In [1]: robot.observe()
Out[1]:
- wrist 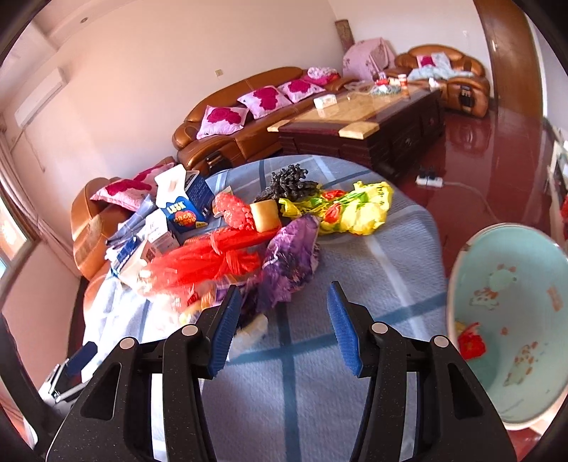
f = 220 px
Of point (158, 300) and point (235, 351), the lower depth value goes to point (235, 351).
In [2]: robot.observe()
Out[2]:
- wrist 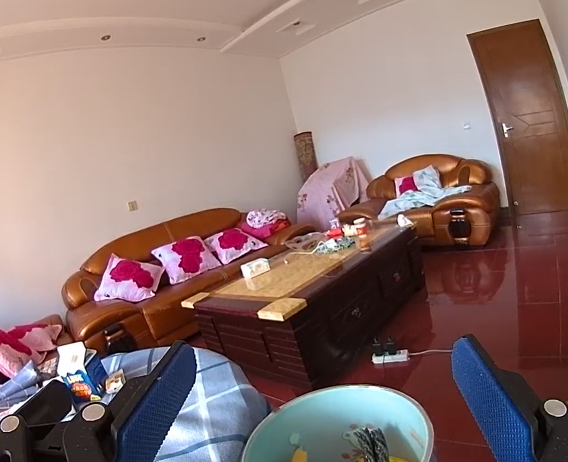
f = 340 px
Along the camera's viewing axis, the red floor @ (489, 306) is 154.7 cm out.
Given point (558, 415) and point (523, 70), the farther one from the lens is point (523, 70).
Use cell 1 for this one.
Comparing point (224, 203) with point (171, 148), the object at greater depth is point (171, 148).
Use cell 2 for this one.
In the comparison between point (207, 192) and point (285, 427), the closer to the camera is point (285, 427).
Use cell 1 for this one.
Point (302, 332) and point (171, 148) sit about 271.9 cm from each other.
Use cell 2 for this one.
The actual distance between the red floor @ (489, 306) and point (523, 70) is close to 278.8 cm.
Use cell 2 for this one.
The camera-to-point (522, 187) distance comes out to 298.0 cm.
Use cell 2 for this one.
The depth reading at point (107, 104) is 289.2 cm.
